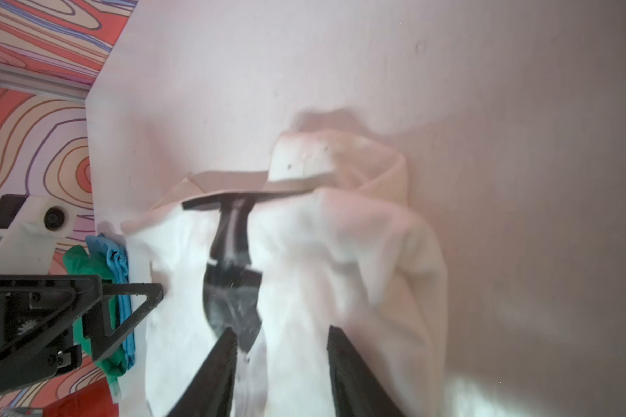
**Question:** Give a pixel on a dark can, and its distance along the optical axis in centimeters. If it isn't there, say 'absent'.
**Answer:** absent

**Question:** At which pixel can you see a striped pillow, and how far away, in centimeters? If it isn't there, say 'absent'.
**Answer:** absent

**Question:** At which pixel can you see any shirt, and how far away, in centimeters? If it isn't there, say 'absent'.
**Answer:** (320,270), 10.4 centimetres

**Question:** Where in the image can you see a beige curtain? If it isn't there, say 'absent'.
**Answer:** absent

